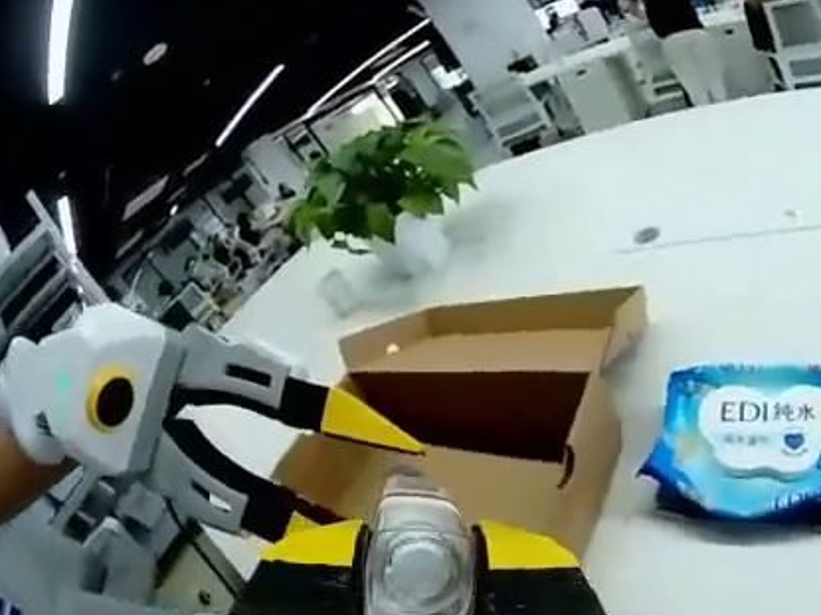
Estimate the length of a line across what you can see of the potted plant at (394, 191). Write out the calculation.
Actual size ≈ 24.8 cm
Edge pixels: (318, 162), (444, 211)
Size in the image = √((444 − 318)² + (211 − 162)²) = 135 px
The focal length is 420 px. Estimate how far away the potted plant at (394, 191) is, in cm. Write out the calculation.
Distance from the camera = focal length × actual size ÷ size in the image = 420 × 24.8 ÷ 135 = 77.2 cm
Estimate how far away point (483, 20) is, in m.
4.33
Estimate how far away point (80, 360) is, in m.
0.13
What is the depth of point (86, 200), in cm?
366.1
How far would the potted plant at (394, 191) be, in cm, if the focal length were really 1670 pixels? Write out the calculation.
Distance from the camera = focal length × actual size ÷ size in the image = 1670 × 24.8 ÷ 135 = 306.8 cm
